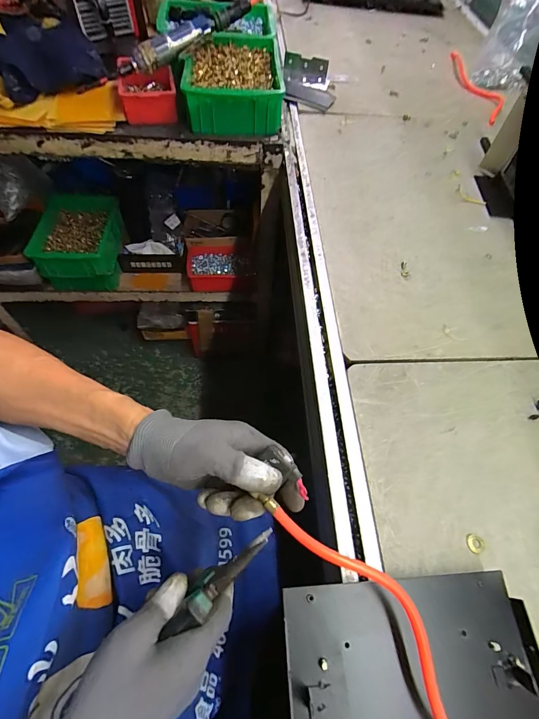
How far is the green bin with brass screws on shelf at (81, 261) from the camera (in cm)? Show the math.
Endpoints: (24, 248), (122, 248)
True size ≈ 26.3 cm
Size in the image = 122 - 24 = 98 px
Focal length ≈ 340 px
Distance from the camera = focal length * true size / size in the image = 340 * 26.3 / 98 = 91.2 cm
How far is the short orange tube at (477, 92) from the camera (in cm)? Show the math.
Endpoints: (451, 51), (498, 116)
True size ≈ 19.7 cm
Size in the image = sqrt((498 - 451)^2 + (116 - 51)^2) = 80 px
Distance from the camera = focal length * true size / size in the image = 340 * 19.7 / 80 = 83.7 cm
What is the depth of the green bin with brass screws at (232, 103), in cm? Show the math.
Endpoints: (180, 85), (283, 85)
True size ≈ 20.2 cm
Size in the image = 283 - 180 = 103 px
Distance from the camera = focal length * true size / size in the image = 340 * 20.2 / 103 = 66.7 cm
